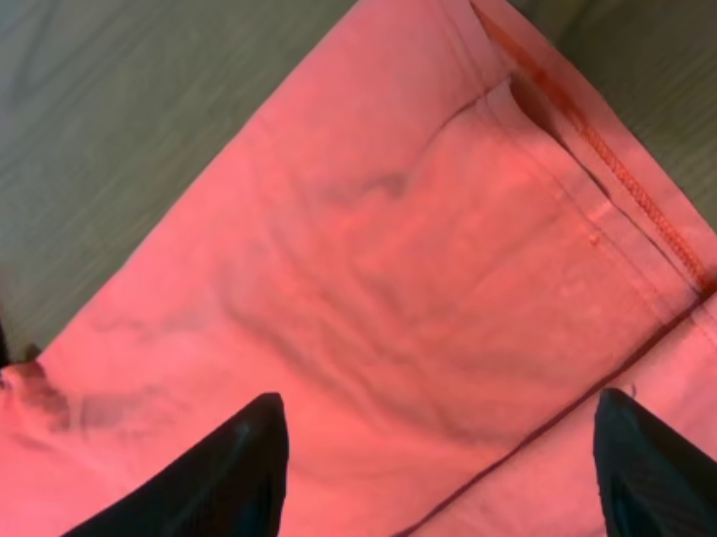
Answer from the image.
need to line the fingers up with the hem @ (623,190), which way, left or right?
right
How far does the hand have to reach forward to get level with the hem @ (623,190)? No need to be exact.
about 15 centimetres
